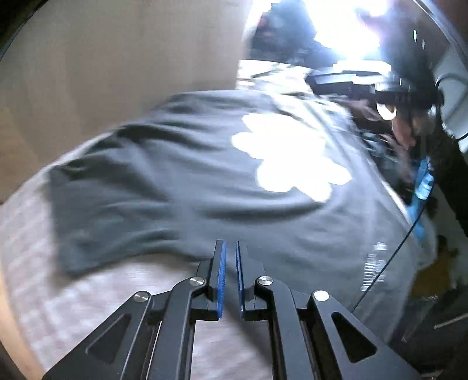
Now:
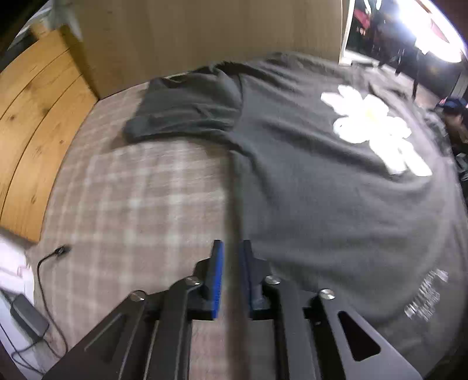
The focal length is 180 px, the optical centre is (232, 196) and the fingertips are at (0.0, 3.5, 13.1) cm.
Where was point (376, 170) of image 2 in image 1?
[308, 209]
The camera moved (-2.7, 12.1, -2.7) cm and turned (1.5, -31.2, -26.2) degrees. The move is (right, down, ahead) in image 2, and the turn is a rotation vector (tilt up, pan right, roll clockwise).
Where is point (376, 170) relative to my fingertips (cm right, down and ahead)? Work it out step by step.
Same point in image 1: (308, 209)
Lens distortion: too large to triangulate
Estimated depth ≈ 17.3 cm
Right of the camera ≈ 18.1 cm
Down from the camera ≈ -3.3 cm
Offset = (right, down, depth) - fingertips = (18.1, -3.3, 17.3) - (0.0, 3.5, 13.1) = (18.1, -6.8, 4.2) cm
Is that point where the fingertips would close? no
